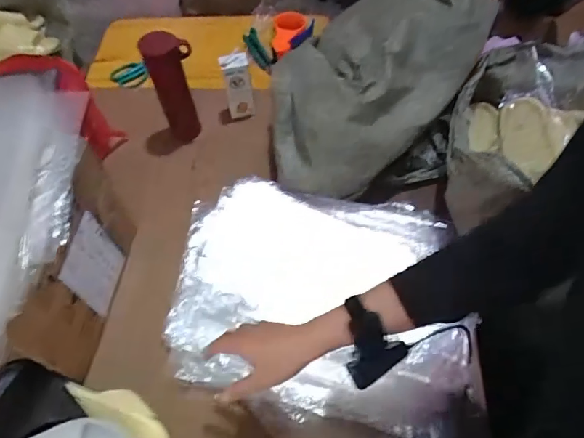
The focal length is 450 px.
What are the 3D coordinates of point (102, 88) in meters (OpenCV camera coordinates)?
(-0.411, -0.283, 0.979)

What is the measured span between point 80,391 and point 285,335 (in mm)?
323

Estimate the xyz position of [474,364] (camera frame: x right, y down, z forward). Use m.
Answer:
(0.255, 0.203, 0.623)

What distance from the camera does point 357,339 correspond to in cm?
49.4

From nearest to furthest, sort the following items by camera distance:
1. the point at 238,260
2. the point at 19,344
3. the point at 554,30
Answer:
the point at 19,344 → the point at 238,260 → the point at 554,30

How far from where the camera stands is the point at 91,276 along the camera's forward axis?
665mm

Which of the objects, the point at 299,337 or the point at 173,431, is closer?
the point at 299,337

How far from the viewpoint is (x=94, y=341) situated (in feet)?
2.16

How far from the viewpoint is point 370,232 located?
735 mm

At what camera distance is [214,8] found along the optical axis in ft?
5.59

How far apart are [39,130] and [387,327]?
0.49 metres

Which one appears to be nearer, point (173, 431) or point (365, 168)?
point (173, 431)

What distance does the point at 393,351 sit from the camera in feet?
1.61

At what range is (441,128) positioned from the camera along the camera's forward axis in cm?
79.3

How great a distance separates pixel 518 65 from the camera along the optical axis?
841 mm

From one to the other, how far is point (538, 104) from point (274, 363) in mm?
651

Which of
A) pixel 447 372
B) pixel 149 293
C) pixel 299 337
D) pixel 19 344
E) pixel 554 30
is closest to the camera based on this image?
pixel 299 337

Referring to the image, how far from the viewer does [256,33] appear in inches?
42.15

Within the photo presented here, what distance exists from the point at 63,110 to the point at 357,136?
44.4 centimetres

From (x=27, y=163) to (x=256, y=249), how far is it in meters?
0.34

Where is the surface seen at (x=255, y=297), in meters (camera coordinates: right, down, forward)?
(-0.054, 0.117, 0.672)

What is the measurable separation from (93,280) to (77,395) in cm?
15.7

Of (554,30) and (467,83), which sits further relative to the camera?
(554,30)
